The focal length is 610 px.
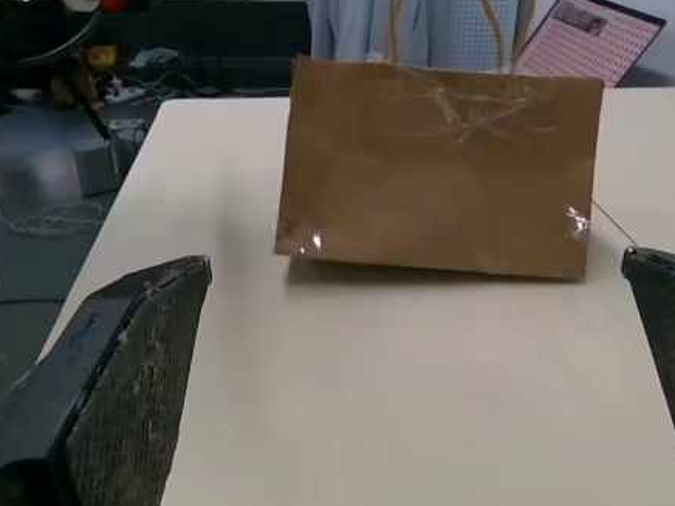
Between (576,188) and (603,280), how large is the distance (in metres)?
0.061

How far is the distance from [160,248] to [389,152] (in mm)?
171

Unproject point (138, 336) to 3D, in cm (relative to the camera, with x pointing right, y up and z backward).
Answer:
(-2.4, -1.0, -7.5)

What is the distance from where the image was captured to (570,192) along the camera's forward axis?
372 millimetres

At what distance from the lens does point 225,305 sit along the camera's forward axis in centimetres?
36.3

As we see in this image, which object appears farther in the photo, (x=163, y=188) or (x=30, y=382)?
(x=163, y=188)

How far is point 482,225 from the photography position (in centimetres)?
37.7

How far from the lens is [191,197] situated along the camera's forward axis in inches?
19.10

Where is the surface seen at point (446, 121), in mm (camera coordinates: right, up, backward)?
(67, 81, -370)

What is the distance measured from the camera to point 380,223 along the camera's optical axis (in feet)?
1.244

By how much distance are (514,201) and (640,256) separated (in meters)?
0.286

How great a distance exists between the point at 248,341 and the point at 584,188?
222 millimetres

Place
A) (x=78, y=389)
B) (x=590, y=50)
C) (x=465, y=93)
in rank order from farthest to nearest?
(x=590, y=50), (x=465, y=93), (x=78, y=389)

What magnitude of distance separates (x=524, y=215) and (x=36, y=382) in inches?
13.57

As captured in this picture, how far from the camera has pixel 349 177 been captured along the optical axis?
0.377m

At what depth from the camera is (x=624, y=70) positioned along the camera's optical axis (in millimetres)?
939

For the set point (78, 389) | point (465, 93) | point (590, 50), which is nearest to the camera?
point (78, 389)

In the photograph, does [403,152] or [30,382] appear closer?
[30,382]

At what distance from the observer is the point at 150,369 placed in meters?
0.079

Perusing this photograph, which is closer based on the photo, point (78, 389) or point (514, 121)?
point (78, 389)

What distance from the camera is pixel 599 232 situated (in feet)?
1.391

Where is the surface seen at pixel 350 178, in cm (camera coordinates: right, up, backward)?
(0.8, 4.6, -37.7)

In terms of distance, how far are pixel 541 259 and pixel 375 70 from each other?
155mm
